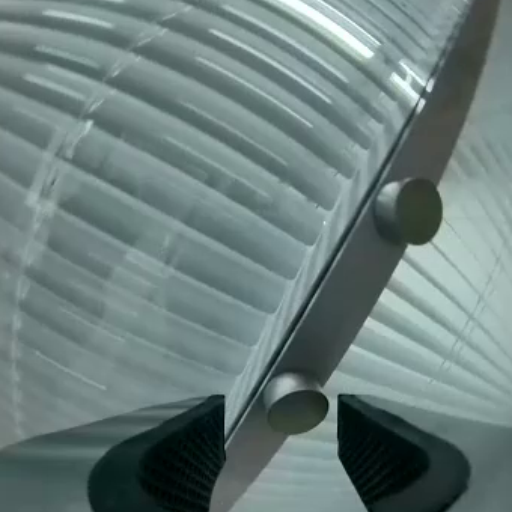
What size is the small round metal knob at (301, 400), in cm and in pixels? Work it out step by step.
Real size ≈ 2.6 cm
Edge pixels: (267, 410), (324, 394)
Size in the image = √((324 - 267)² + (410 - 394)²) = 59 px
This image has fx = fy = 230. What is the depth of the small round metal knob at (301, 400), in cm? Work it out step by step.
Depth = focal length × real size / size in the image = 230 × 2.6 / 59 = 10.1 cm
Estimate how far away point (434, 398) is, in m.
0.219
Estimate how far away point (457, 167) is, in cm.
14.9
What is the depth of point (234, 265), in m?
0.121
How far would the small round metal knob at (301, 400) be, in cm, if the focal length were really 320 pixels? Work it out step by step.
Depth = focal length × real size / size in the image = 320 × 2.6 / 59 = 14.1 cm
